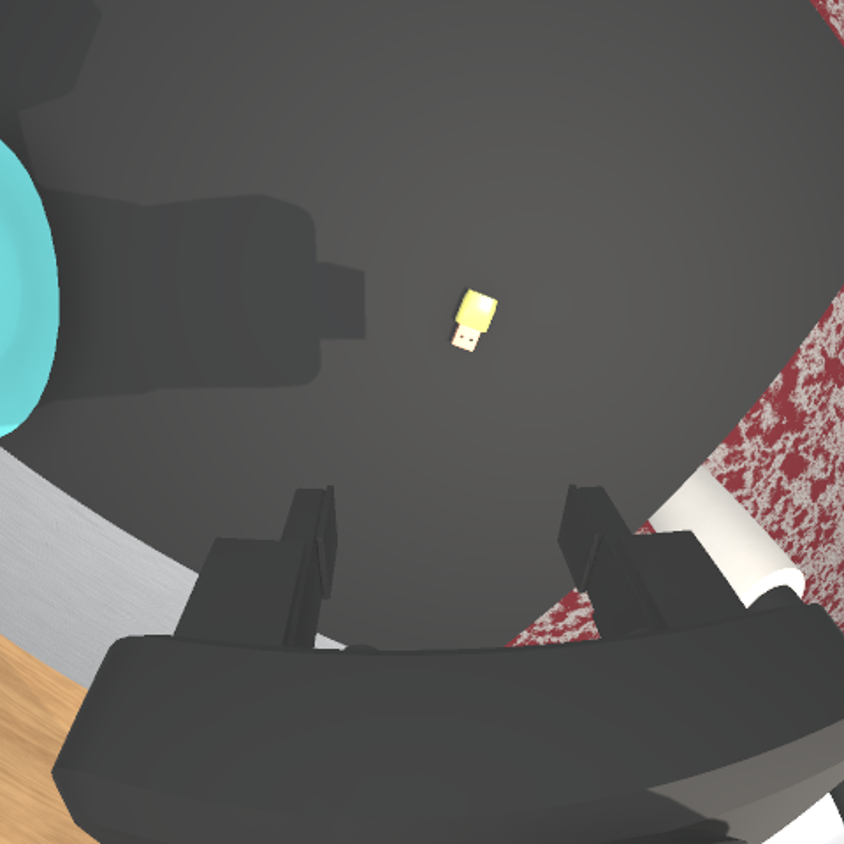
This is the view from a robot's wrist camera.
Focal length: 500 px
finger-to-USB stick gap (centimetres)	16
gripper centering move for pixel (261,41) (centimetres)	left 8, up 16
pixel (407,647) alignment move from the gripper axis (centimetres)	left 1, down 24
